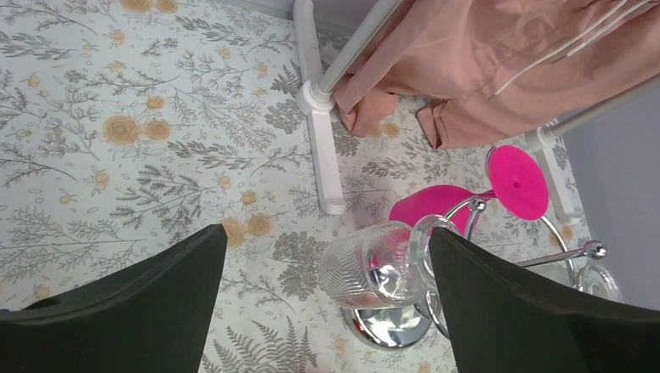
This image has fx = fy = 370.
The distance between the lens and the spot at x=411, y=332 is 49.4cm.
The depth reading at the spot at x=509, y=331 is 8.4cm.
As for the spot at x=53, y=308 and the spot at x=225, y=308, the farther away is the spot at x=225, y=308.
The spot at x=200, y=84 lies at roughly 50.8cm from the camera.
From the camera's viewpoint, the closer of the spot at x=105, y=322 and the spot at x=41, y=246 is the spot at x=105, y=322.
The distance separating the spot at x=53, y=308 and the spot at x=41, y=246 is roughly 39.6cm.
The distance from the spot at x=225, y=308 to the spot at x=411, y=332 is 24.8cm.
